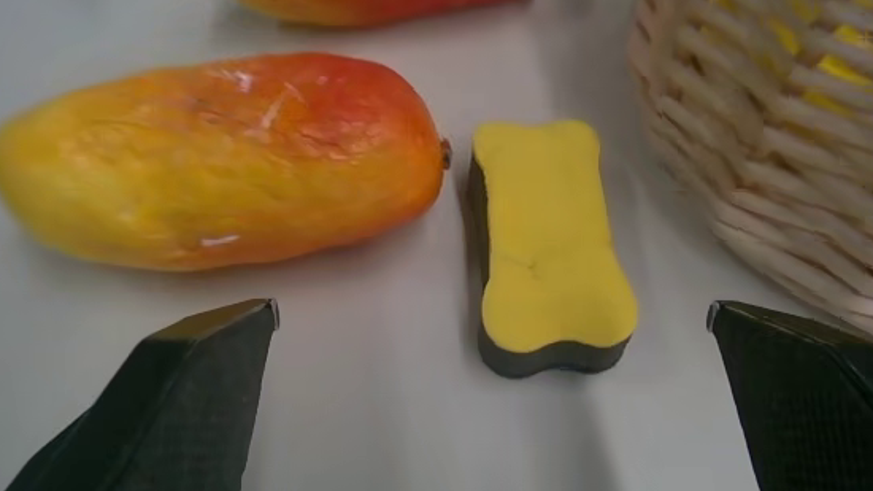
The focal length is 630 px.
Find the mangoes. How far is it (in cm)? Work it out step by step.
Position in the image: (221, 156)
Endpoints: (202, 64), (229, 266)
Span in pixels = sqrt((229 - 202)^2 + (266 - 64)^2) = 204 px
Physical span: about 5.0 cm
Depth = focal length * physical span / span in pixels = 630 * 5.0 / 204 = 15.4 cm
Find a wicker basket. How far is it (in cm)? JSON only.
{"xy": [815, 124], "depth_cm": 13.8}
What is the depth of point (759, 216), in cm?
16.6
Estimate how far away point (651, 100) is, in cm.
18.4
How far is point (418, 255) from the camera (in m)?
0.18
